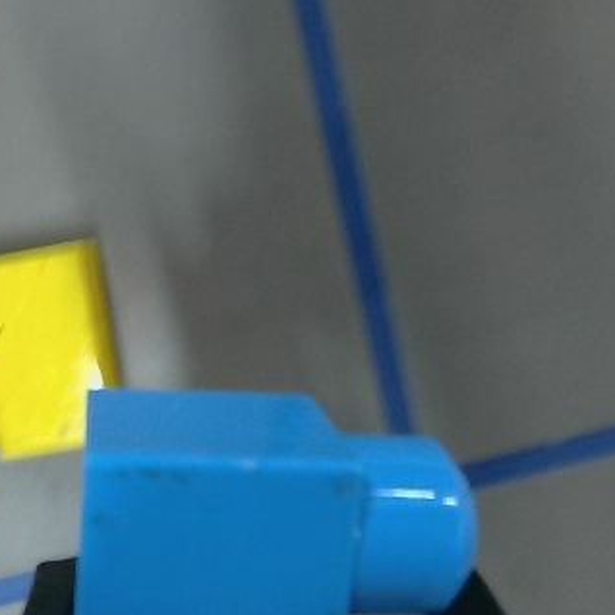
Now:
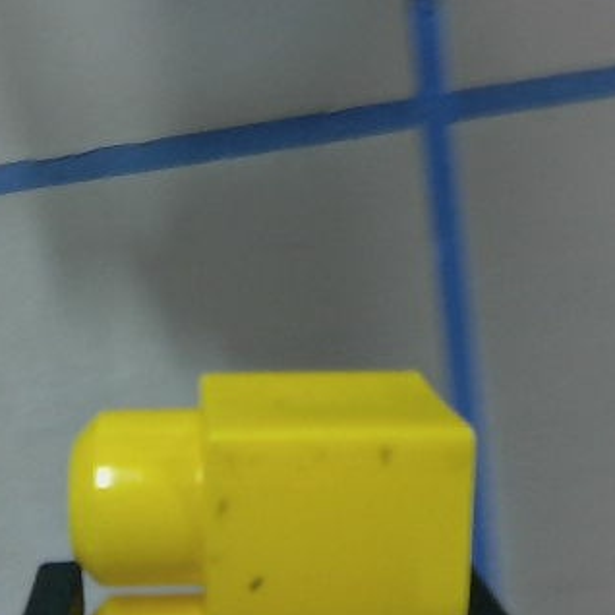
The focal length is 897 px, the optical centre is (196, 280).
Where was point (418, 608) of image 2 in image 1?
moved
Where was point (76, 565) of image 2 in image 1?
on the gripper
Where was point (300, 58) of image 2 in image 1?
out of view
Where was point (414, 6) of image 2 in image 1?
out of view
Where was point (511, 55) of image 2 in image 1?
out of view
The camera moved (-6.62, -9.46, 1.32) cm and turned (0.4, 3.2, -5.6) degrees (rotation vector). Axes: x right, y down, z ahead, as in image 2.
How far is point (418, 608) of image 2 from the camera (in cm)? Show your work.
Match in image 1: it moved, so can't triangulate
Depth by eye ≈ 12.5 cm
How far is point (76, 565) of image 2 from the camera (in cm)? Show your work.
Match in image 1: it moves with the camera, so can't triangulate
Depth by eye ≈ 15.2 cm
